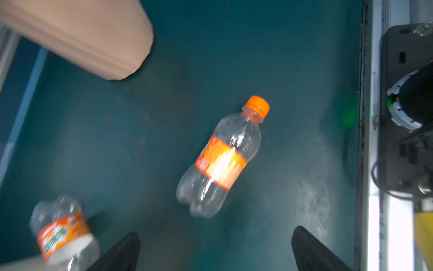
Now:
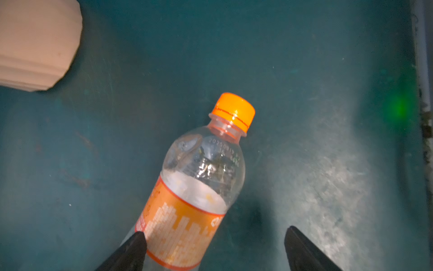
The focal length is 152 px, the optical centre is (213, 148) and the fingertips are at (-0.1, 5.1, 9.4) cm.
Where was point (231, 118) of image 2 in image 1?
[256, 110]
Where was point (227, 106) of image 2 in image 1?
[254, 103]
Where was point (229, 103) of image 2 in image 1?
[256, 101]
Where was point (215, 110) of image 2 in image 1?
[247, 104]
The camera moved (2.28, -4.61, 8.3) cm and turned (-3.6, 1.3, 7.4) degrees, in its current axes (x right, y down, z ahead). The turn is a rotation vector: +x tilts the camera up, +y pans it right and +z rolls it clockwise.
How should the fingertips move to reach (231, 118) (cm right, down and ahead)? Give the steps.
In image 1: (256, 110)
Lens distortion: small
Without the rotation = (256, 110) rotated by (3.6, -1.3, -7.4) degrees = (247, 95)
Parallax in y = 95 - 118 = -23 px
Pixels from centre = 95 - 148 = -53 px
Depth = (focal length * move down - pixels from centre * move ahead) / parallax = (152 * (-4.61) - (-53) * 8.3) / (-23) = (-700.72 - (-439.9)) / (-23) = -260.82 / (-23) = 11.3 cm
Right of the camera = (x - centre x) * depth / focal length = (231 - 213) * 11.3 / 152 = 1.3 cm
Down from the camera = (y - centre y) * depth / focal length = (118 - 148) * 11.3 / 152 = -2.2 cm
From the fingertips = (right, down, depth) - fingertips = (1.3, -2.2, 11.3) - (-0.1, 5.1, 9.4) = (1.4, -7.3, 1.9) cm
Would closing now pinch that exact spot? no
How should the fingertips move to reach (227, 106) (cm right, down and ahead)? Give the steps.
In image 1: (254, 103)
Lens distortion: small
Without the rotation = (254, 103) rotated by (3.6, -1.3, -7.4) degrees = (244, 88)
Parallax in y = 88 - 106 = -18 px
Pixels from centre = 88 - 148 = -60 px
Depth = (focal length * move down - pixels from centre * move ahead) / parallax = (152 * (-4.61) - (-60) * 8.3) / (-18) = (-700.72 - (-498)) / (-18) = -202.72 / (-18) = 11.3 cm
Right of the camera ≈ 1.1 cm
Down from the camera ≈ -2.9 cm
From the fingertips = (right, down, depth) - fingertips = (1.1, -2.9, 11.3) - (-0.1, 5.1, 9.4) = (1.2, -8.0, 1.9) cm
Would closing now pinch that exact spot? no
